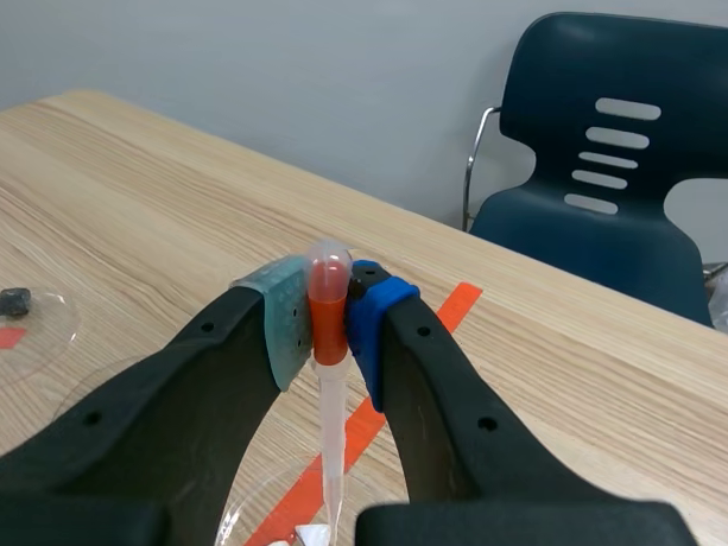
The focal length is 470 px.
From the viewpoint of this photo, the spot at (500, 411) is 0.067 meters away.
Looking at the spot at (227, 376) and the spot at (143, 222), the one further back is the spot at (143, 222).
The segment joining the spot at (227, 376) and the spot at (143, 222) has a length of 0.408 meters.
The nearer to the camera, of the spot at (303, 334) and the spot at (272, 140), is the spot at (303, 334).
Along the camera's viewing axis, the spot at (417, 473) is 0.079 meters out.
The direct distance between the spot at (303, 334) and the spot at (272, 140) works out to 0.980 meters.
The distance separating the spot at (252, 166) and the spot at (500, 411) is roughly 0.495 meters.
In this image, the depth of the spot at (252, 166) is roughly 0.519 meters.
